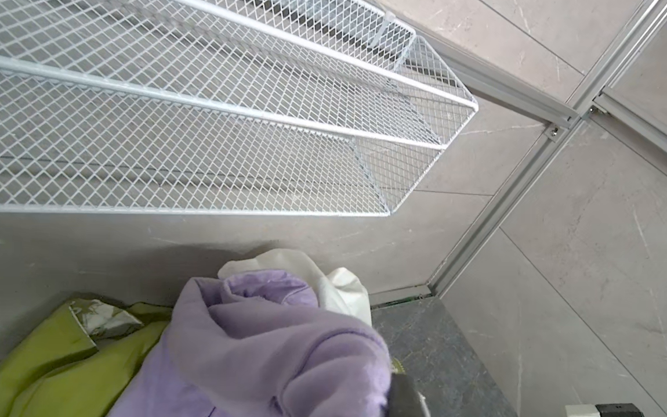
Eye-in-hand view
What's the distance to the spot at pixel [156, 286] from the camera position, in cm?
47.5 centimetres.

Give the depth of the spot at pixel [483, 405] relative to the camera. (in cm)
64.3 centimetres.

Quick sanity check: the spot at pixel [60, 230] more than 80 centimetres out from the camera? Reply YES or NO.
NO.

